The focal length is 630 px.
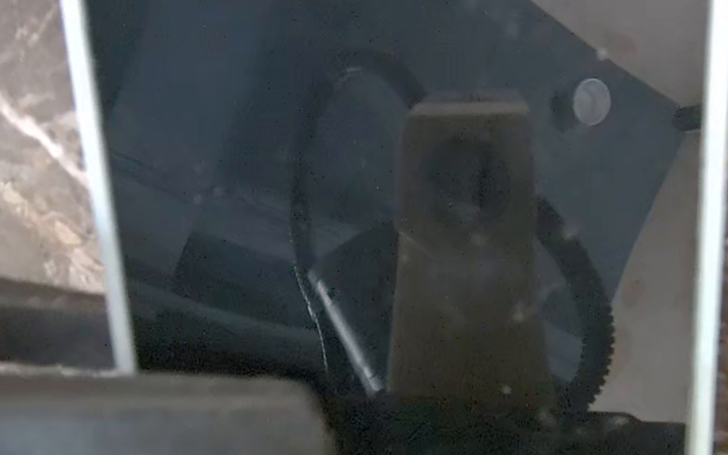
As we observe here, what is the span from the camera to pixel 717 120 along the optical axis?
0.07m

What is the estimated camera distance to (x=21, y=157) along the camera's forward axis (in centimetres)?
15.3

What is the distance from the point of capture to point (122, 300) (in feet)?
0.28

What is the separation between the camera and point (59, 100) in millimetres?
143

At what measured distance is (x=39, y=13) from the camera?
0.14m

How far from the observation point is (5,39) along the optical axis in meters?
0.15

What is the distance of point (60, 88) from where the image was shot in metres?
0.14

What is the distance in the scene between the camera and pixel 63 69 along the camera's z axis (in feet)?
0.46
